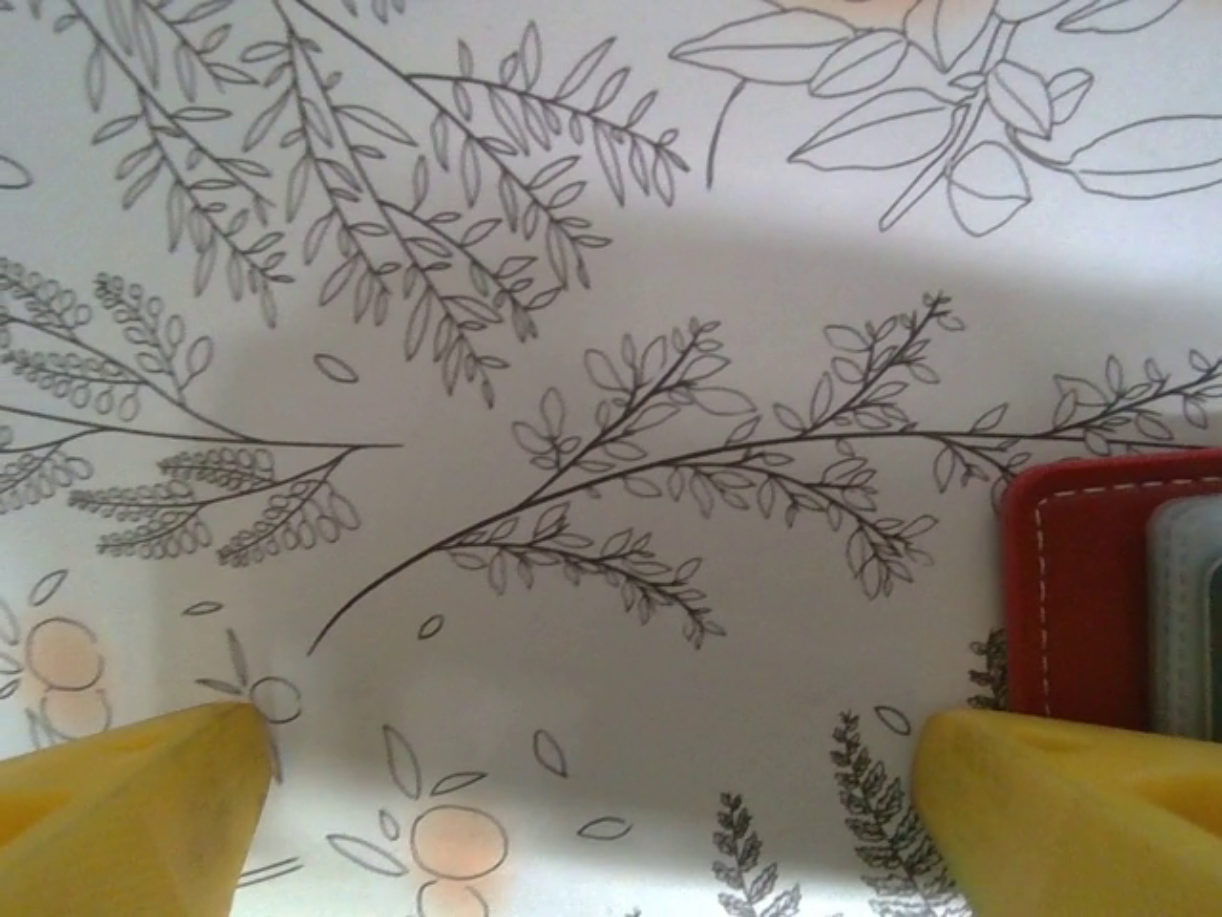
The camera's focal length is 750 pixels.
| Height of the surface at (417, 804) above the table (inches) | 0.0 |
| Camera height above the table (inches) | 3.4 |
